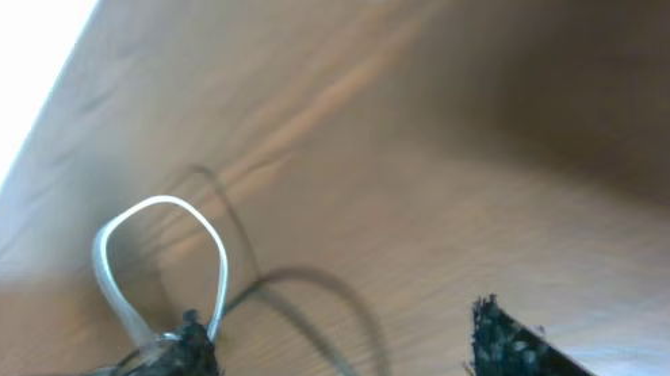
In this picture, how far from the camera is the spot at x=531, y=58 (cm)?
~19.7 cm
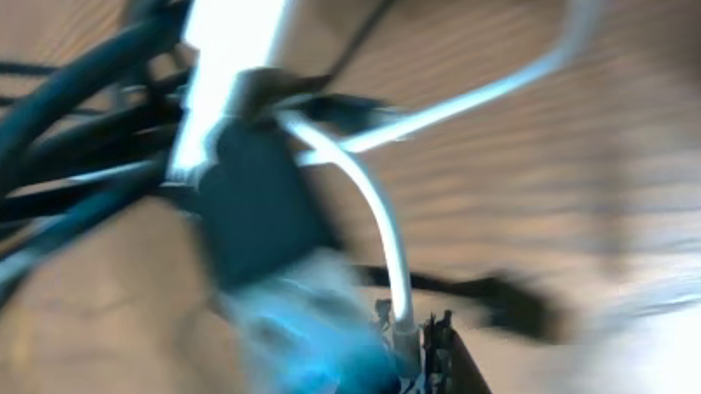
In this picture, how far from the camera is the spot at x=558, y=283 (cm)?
~18.4 cm
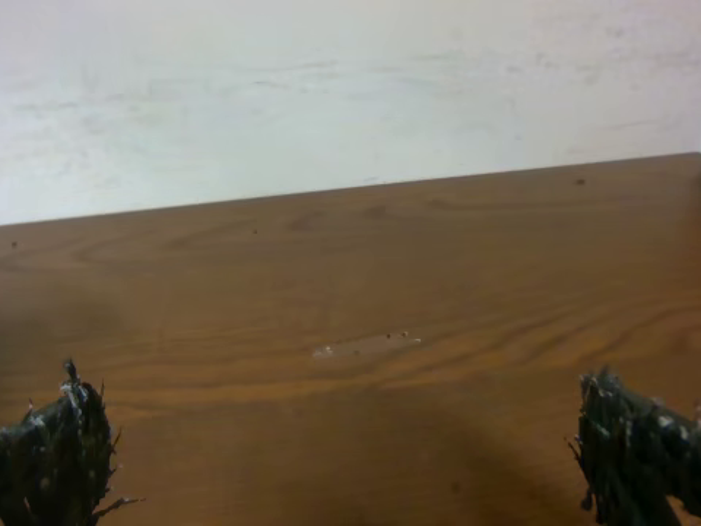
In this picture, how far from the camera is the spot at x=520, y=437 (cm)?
~27.7 cm
